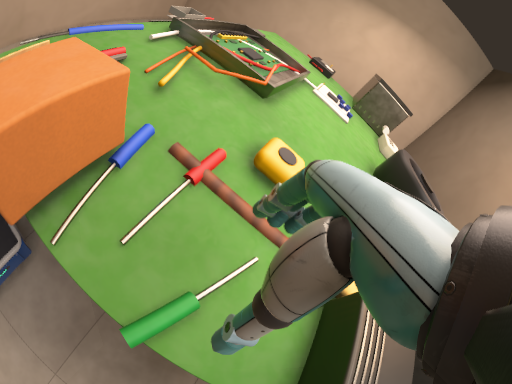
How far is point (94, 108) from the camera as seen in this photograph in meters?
0.209

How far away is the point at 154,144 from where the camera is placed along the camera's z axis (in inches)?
14.91

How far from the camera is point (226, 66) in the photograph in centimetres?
69.0

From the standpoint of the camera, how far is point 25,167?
0.151 metres

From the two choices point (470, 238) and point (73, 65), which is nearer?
point (470, 238)

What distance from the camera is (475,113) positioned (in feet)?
4.999

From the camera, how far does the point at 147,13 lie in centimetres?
219.4

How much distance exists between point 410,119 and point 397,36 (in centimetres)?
109.9

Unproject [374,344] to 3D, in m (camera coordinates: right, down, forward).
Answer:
(0.189, 0.243, 0.267)

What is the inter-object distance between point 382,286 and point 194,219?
32.0 cm

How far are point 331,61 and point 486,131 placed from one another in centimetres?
200.9

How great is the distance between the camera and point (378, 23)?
1902 mm

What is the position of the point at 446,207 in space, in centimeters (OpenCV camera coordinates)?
(155.5, 12.6, 138.1)

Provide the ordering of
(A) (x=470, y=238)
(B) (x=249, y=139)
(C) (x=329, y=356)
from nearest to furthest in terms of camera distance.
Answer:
(A) (x=470, y=238) < (C) (x=329, y=356) < (B) (x=249, y=139)

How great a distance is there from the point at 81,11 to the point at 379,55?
11.511 feet

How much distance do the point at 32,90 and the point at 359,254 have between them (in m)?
0.306

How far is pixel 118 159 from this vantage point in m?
0.307

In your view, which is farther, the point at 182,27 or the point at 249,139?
the point at 182,27

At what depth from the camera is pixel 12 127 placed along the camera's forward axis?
0.113 meters

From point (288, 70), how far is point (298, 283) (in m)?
1.211

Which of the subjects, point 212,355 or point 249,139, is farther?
point 249,139

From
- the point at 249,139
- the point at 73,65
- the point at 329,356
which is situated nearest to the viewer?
the point at 73,65

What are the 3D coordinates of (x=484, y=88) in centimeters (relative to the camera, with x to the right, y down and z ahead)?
(273.5, -123.9, 148.9)
